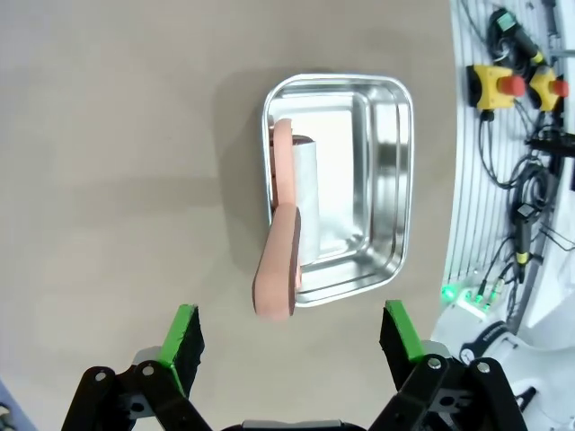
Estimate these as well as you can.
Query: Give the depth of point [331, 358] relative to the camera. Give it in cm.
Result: approx. 38 cm
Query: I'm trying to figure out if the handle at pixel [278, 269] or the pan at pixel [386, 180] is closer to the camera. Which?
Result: the handle
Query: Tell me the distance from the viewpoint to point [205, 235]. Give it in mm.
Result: approx. 282 mm
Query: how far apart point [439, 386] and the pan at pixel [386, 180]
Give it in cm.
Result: approx. 23 cm
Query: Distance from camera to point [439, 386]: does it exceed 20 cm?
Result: no
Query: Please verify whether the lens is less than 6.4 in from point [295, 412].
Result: no
